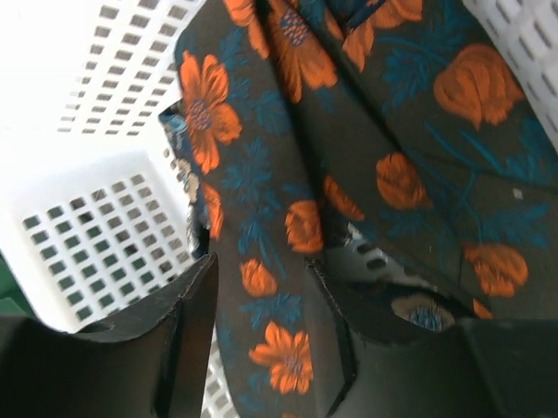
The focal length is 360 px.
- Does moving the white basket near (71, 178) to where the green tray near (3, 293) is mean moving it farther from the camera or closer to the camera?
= farther
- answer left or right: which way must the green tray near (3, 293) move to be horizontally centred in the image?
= right
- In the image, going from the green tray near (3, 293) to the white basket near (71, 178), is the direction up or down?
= up
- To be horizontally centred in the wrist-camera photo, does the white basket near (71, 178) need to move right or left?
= right
